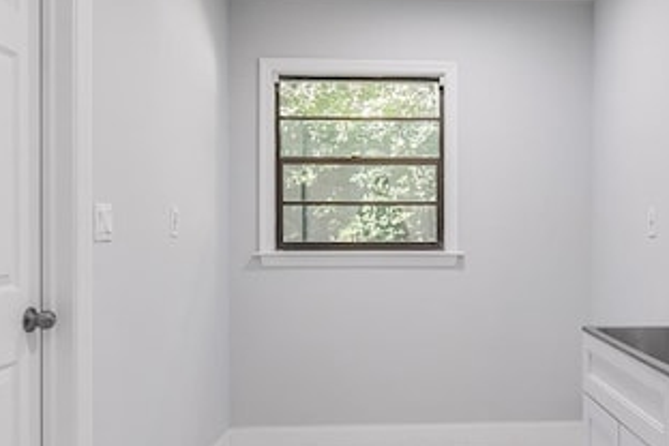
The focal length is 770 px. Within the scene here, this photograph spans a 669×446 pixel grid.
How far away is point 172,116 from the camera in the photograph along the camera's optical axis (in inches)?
125

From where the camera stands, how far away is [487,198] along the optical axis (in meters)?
4.10

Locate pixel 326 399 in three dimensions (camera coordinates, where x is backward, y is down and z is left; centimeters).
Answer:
(-415, 95, 3)

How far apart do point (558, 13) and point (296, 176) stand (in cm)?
167

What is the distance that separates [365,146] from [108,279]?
2.04 meters

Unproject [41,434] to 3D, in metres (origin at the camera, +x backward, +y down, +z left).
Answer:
(-2.21, 0.57, 0.78)

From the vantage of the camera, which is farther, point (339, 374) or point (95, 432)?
point (339, 374)

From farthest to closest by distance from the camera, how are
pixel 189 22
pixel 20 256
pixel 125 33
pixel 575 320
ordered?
pixel 575 320 → pixel 189 22 → pixel 125 33 → pixel 20 256

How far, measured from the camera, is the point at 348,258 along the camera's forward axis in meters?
4.13

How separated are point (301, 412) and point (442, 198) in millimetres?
1379

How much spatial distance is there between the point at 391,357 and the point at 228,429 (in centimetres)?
93

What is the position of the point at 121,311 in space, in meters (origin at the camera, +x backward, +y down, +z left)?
(-2.61, 0.29, 0.68)

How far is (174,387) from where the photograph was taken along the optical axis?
10.5 ft

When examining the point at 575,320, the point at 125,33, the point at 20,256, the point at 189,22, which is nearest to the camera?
the point at 20,256

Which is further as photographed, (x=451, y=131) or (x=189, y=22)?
(x=451, y=131)

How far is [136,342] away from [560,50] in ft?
8.77

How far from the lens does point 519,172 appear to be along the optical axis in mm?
4088

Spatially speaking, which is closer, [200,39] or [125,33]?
[125,33]

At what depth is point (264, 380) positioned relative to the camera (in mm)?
4178

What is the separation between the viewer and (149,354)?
9.49 ft

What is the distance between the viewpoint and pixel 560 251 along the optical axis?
4.08 metres

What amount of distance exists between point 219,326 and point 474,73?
188cm

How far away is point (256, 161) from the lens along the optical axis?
4.22 metres
